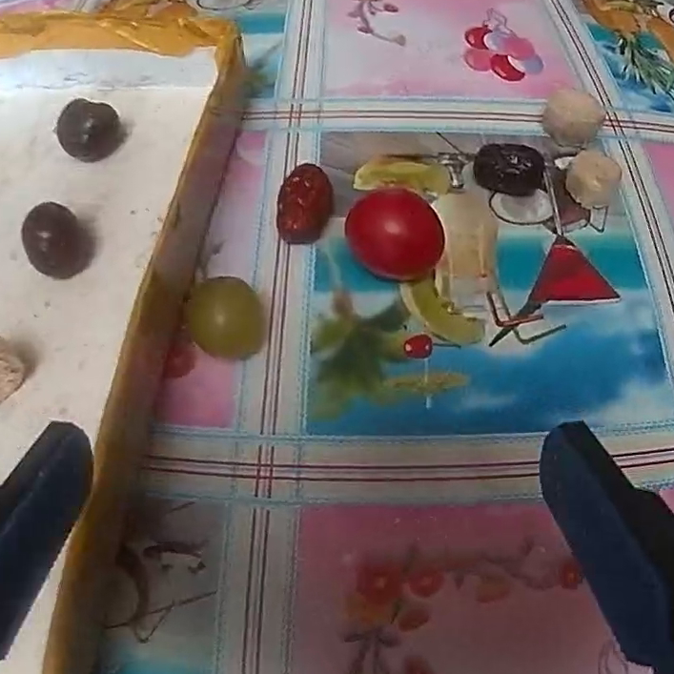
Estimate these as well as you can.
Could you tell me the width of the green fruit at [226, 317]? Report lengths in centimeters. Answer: 2.6cm
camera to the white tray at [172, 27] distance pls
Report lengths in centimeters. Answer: 23.2cm
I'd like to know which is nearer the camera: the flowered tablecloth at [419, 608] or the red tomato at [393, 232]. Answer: the flowered tablecloth
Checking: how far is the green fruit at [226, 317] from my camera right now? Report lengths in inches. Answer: 6.9in
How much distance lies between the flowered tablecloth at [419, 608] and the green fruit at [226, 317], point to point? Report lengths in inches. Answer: 4.0in
